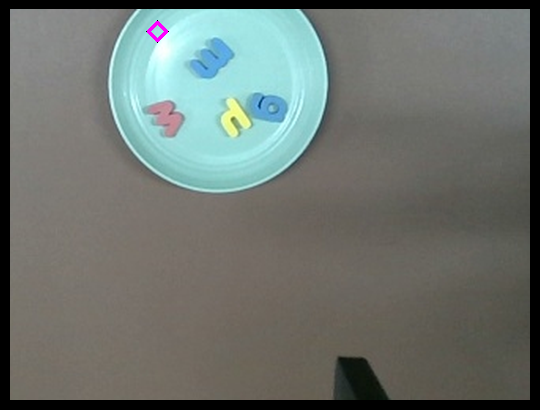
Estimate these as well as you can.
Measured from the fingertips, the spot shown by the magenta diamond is 17.4 inches away.
